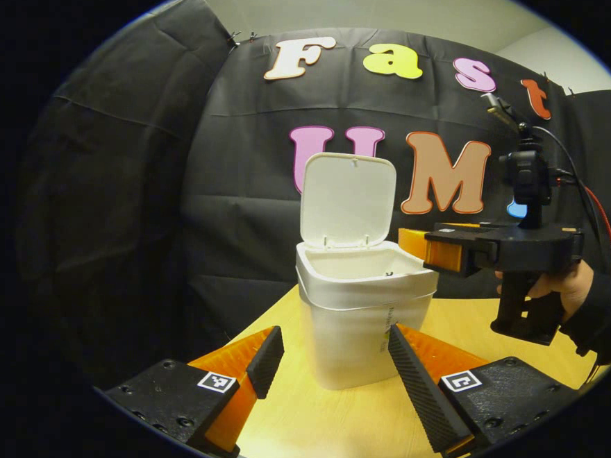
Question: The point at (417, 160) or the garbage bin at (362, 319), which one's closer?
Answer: In this photo, of the garbage bin at (362, 319) and the point at (417, 160), the one closer to the camera is the garbage bin at (362, 319).

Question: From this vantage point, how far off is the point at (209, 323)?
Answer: Along the camera's viewing axis, the point at (209, 323) is 884 millimeters out.

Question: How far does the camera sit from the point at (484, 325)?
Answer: Relative to the camera, the point at (484, 325) sits at a depth of 404 millimeters.

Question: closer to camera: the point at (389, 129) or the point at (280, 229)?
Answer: Of the point at (389, 129) and the point at (280, 229), the one in front from the camera's view is the point at (389, 129).

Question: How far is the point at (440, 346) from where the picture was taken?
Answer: From the lens, the point at (440, 346) is about 92 millimeters away.

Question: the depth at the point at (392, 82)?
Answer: Judging by eye, the point at (392, 82) is 567 millimeters from the camera.

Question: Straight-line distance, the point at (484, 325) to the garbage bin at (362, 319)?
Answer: The estimated distance from the garbage bin at (362, 319) to the point at (484, 325) is 478 millimeters.

